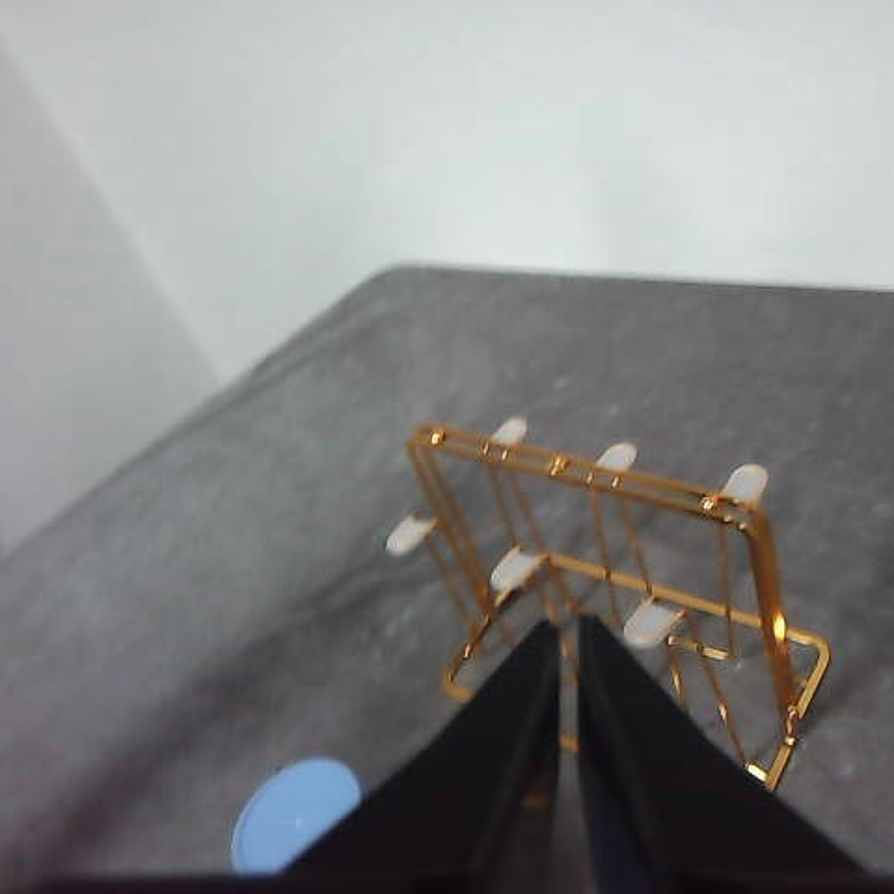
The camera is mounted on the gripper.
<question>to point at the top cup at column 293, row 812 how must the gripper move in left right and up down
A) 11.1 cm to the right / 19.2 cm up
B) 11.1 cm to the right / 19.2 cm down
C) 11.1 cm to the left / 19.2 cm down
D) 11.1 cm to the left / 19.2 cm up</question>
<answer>C</answer>
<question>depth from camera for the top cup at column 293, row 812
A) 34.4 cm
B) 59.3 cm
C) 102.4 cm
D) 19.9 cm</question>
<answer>A</answer>
